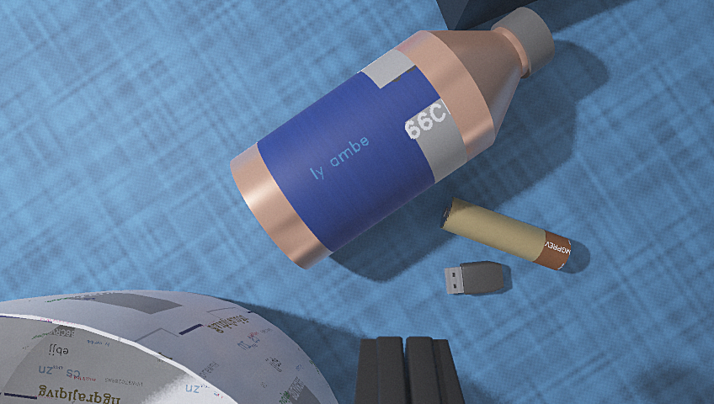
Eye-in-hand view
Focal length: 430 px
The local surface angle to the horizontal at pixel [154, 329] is 87 deg.
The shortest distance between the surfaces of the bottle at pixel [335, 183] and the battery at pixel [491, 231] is 16mm.
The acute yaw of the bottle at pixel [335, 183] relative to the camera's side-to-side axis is 34 deg.
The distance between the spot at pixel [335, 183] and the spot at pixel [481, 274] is 104mm.
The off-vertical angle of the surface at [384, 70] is 48 deg.
